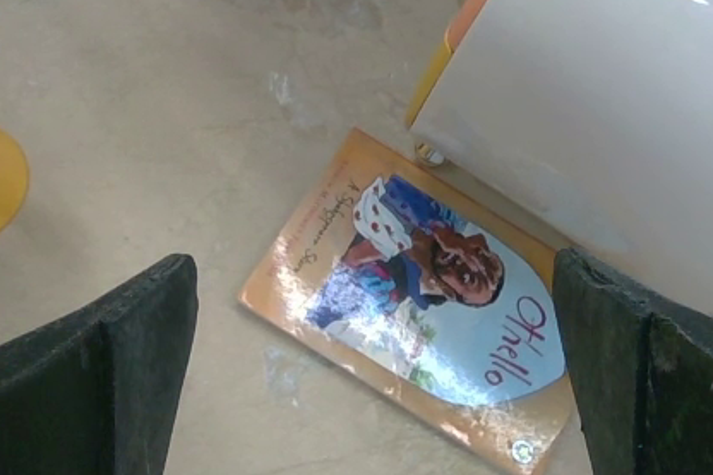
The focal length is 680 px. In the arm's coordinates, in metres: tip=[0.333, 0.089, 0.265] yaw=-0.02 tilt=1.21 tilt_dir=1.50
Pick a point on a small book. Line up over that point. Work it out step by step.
Small book: at (393, 275)
Spot straight below the gripper: (313, 348)
Gap right in the image ≈ 0.046 m
Gap up in the image ≈ 0.043 m
Image right, in the arm's axes = (cos(yaw), sin(yaw)) = (cos(-0.02), sin(-0.02)) = (1.000, -0.020)
Image up, in the arm's axes = (-sin(yaw), cos(yaw)) = (0.020, 1.000)
Move = gap right * image right + gap up * image up = 0.046 * (1.000, -0.020) + 0.043 * (0.020, 1.000) = (0.047, 0.042) m
Target = tip + move = (0.333, 0.089) + (0.047, 0.042) = (0.380, 0.131) m
Length of the move = sqrt(0.047^2 + 0.042^2) = 0.063 m
Lined up already (within 0.02 m)? 0.063 >= 0.02, so no
